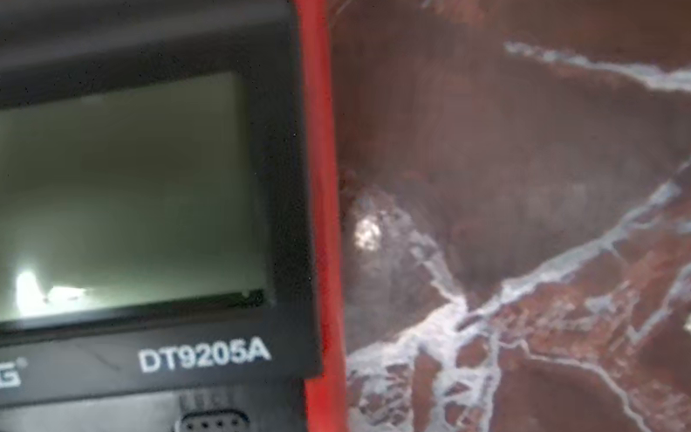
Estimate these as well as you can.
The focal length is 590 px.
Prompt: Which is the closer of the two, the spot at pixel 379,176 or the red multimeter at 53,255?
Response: The red multimeter at 53,255

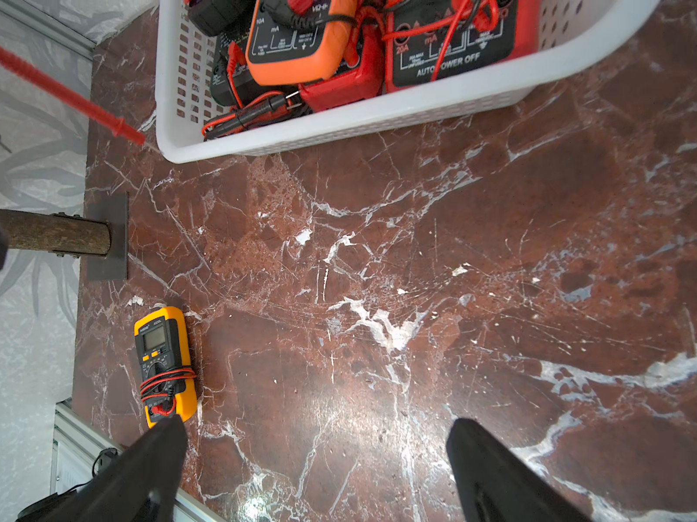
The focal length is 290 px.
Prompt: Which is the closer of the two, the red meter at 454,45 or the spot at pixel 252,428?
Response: The red meter at 454,45

